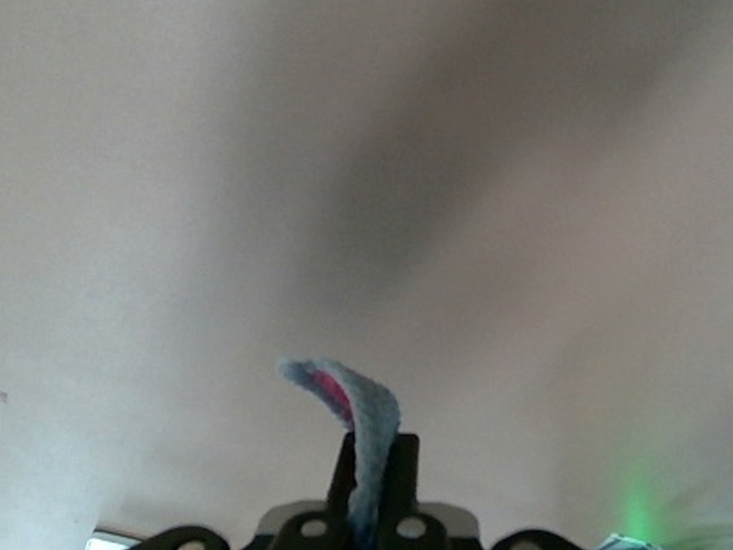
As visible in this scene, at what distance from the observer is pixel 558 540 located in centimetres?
11.4

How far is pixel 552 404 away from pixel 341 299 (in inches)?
8.17

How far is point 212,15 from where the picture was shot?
379 millimetres

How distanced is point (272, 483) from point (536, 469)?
266 mm

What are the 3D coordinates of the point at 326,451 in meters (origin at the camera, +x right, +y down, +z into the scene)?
(-0.036, 0.165, 0.680)

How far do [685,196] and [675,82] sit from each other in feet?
0.275

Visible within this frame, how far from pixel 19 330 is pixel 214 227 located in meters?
0.220

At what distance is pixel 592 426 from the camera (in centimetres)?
60.6

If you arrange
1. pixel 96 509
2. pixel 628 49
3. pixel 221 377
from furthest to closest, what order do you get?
pixel 96 509 → pixel 221 377 → pixel 628 49

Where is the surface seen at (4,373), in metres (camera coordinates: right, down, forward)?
(-0.313, 0.084, 0.643)

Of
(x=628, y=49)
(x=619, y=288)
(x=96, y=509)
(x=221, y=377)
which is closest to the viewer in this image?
(x=628, y=49)

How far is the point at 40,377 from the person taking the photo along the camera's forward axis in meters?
0.643

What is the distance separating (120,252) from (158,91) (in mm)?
147

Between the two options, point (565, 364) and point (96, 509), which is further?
point (96, 509)

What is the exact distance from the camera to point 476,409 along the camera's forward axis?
0.606 metres

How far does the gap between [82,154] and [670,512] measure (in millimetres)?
628

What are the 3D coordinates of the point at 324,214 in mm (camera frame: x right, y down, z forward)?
(-27, -41, 470)

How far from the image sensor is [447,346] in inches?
21.70

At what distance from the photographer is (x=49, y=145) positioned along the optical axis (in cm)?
45.6

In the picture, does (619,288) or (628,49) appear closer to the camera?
(628,49)

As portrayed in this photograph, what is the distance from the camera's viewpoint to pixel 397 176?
0.440m

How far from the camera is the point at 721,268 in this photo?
46.3 cm

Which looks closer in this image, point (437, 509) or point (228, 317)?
point (437, 509)
